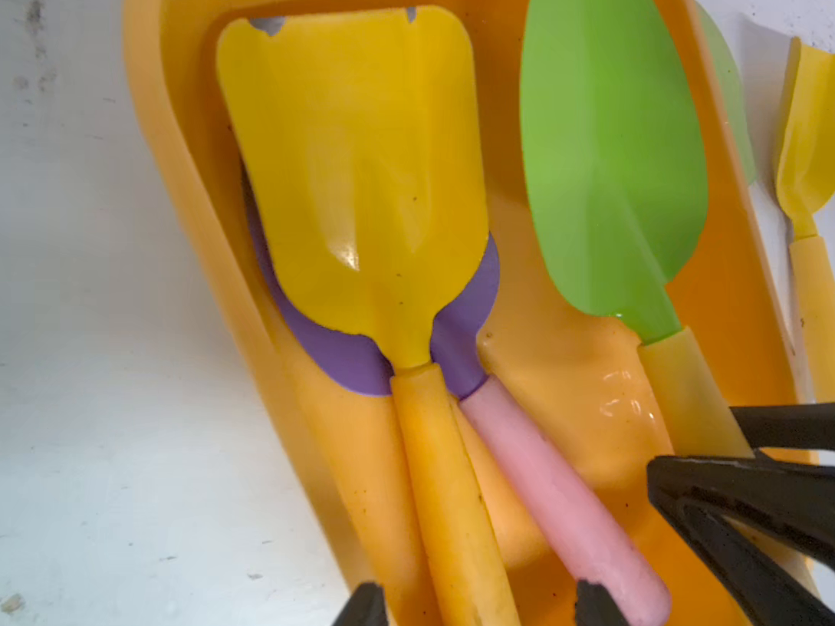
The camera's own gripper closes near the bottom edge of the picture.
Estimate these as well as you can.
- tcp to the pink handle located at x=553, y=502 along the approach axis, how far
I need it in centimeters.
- Something like 6.2 centimeters.
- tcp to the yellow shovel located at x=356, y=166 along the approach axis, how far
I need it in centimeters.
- Something like 7.5 centimeters.
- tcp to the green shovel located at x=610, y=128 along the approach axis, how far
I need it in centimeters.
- Something like 8.7 centimeters.
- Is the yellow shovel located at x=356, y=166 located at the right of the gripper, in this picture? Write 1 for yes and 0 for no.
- 0
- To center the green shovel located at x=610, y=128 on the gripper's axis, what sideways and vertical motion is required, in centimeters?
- The sideways and vertical offset from the gripper's axis to the green shovel located at x=610, y=128 is 3.3 centimeters to the right and 6.8 centimeters up.
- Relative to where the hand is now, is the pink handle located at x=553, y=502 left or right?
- Right, that's it.
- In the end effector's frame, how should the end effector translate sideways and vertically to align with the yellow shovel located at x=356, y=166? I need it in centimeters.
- It's 3.6 centimeters to the left and 6.0 centimeters up in the gripper's frame.
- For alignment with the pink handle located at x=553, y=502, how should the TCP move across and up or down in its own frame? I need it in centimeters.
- To line the gripper up with the pink handle located at x=553, y=502 in its own frame, it should move 2.0 centimeters to the right and 3.7 centimeters down.
